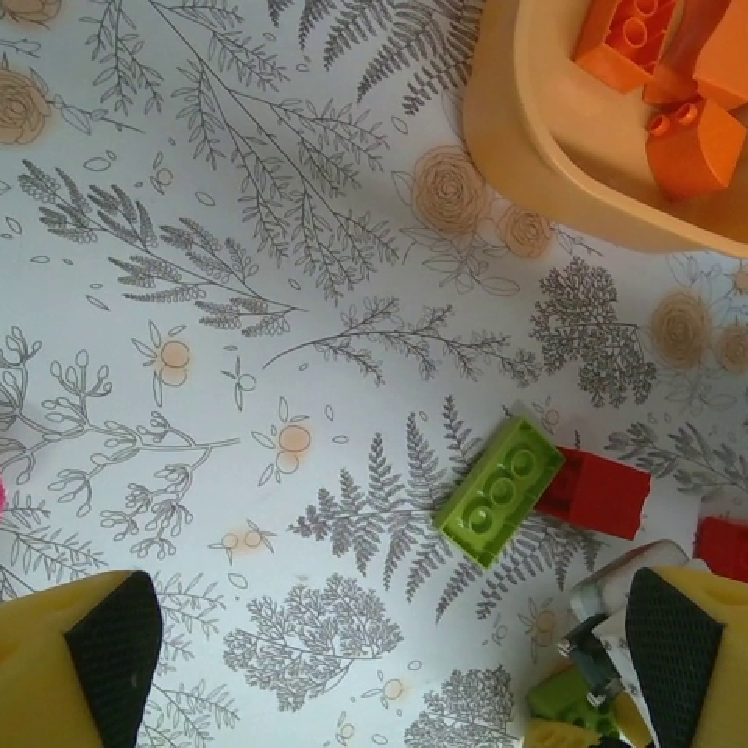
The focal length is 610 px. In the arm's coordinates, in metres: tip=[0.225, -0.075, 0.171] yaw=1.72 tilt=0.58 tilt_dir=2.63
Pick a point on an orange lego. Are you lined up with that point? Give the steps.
Orange lego: at (622, 38)
Where the gripper would land: (240, 461)
Gap right in the picture ≈ 0.164 m
Gap up in the picture ≈ 0.182 m
Picture right, in the arm's axes = (cos(yaw), sin(yaw)) = (cos(1.72), sin(1.72)) = (-0.149, 0.989)
Picture up, in the arm's axes = (-sin(yaw), cos(yaw)) = (-0.989, -0.149)
Move = gap right * picture right + gap up * picture up = 0.164 * (-0.149, 0.989) + 0.182 * (-0.989, -0.149) = (-0.204, 0.135) m
New position = tip + move = (0.225, -0.075) + (-0.204, 0.135) = (0.021, 0.060) m
Distance to move = sqrt((-0.204)^2 + 0.135^2) = 0.245 m
Lined up (within 0.02 m)? 0.245 >= 0.02, so no
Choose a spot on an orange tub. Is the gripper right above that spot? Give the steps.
Orange tub: at (568, 117)
Where the gripper would land: (240, 461)
Gap right in the picture ≈ 0.154 m
Gap up in the picture ≈ 0.154 m
Picture right, in the arm's axes = (cos(yaw), sin(yaw)) = (cos(1.72), sin(1.72)) = (-0.149, 0.989)
Picture up, in the arm's axes = (-sin(yaw), cos(yaw)) = (-0.989, -0.149)
Move = gap right * picture right + gap up * picture up = 0.154 * (-0.149, 0.989) + 0.154 * (-0.989, -0.149) = (-0.175, 0.129) m
New position = tip + move = (0.225, -0.075) + (-0.175, 0.129) = (0.050, 0.054) m
Distance to move = sqrt((-0.175)^2 + 0.129^2) = 0.217 m
Lined up (within 0.02 m)? 0.217 >= 0.02, so no
